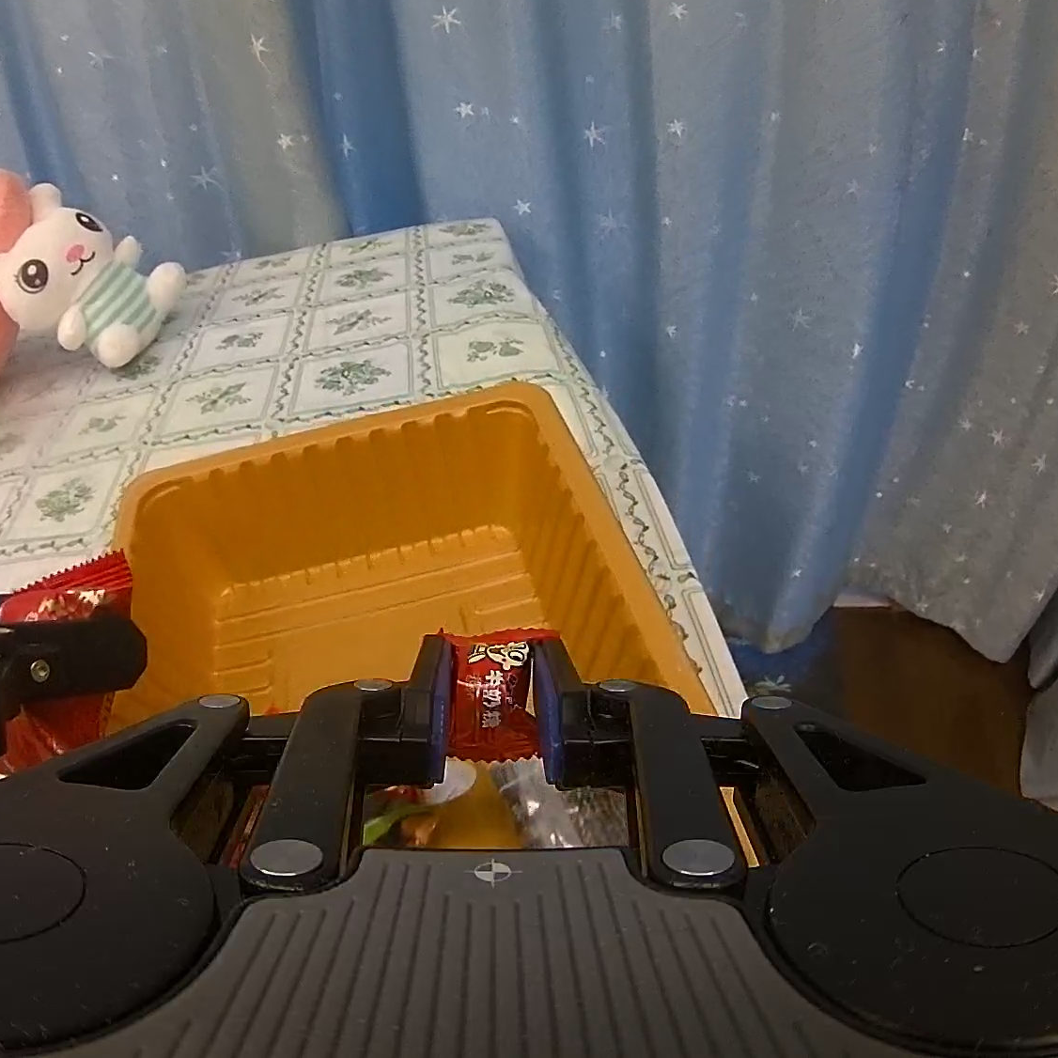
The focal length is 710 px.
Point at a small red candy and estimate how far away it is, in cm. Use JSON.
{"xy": [493, 697], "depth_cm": 12.7}
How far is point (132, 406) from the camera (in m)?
0.495
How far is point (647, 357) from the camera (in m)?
0.866
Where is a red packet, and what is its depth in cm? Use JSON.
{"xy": [66, 599], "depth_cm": 15.9}
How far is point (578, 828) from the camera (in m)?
0.215
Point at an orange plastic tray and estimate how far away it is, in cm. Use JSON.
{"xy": [343, 532], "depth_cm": 35.1}
